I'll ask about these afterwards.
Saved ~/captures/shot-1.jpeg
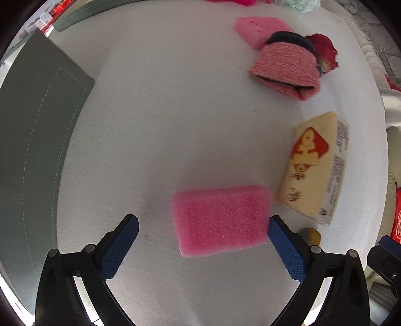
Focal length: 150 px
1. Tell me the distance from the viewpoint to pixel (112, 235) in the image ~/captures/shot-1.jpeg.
7.3 cm
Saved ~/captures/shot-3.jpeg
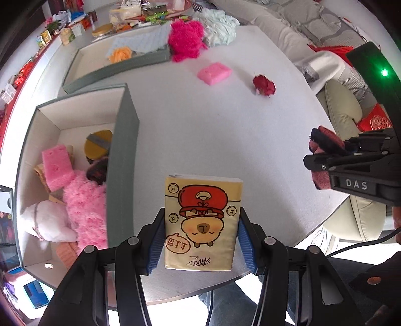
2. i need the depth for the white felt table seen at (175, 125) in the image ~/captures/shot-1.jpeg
10.7 cm
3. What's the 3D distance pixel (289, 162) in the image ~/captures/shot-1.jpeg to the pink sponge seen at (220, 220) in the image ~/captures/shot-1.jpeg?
7.4 cm
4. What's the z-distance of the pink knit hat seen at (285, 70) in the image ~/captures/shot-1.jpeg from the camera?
7.8 cm
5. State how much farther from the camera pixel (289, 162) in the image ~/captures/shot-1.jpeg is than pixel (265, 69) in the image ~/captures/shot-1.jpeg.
2.6 cm
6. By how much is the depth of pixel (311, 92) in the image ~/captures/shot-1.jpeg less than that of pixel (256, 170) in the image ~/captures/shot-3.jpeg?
18.1 cm
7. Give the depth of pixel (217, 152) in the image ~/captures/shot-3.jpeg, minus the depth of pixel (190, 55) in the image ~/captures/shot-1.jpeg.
15.5 cm
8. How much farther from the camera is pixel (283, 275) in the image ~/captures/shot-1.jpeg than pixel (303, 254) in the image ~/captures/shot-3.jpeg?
5.5 cm
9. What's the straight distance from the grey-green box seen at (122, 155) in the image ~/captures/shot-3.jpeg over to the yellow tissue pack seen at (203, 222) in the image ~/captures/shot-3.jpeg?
13.9 cm
